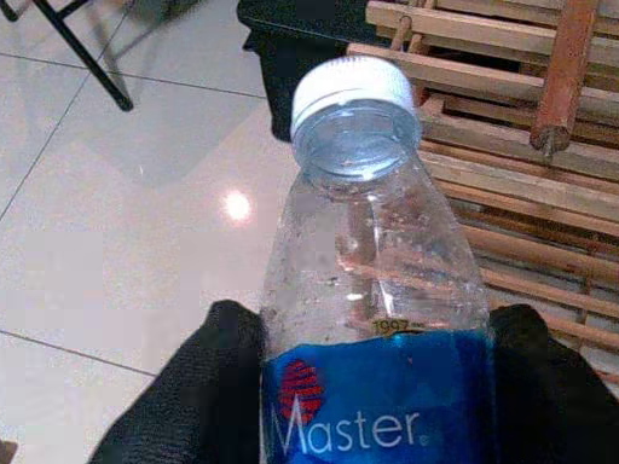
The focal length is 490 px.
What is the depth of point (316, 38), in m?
0.669
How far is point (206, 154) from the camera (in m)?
0.923
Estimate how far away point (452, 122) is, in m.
0.308
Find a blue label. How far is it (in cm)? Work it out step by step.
Pixel: (379, 416)
Edges: (264, 420), (491, 408)
Size in the image = √((491 − 264)² + (420 − 408)²) = 227 px
True size ≈ 3.8 cm
Distance from the camera = focal length × true size ÷ size in the image = 490 × 3.8 ÷ 227 = 8.2 cm
